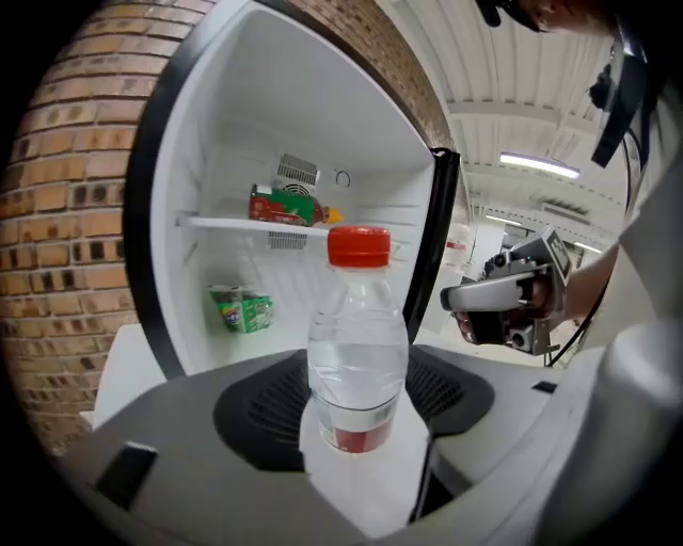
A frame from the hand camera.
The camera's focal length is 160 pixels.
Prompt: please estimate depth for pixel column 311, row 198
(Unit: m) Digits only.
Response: 0.253

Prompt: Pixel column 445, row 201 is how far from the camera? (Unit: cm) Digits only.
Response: 29.2

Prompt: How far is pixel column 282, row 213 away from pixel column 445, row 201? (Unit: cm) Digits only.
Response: 31.0

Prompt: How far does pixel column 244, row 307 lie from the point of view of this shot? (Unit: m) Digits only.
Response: 0.244

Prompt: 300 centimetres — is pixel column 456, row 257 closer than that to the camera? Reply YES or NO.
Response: YES.

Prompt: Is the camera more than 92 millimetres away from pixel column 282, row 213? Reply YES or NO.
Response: YES.

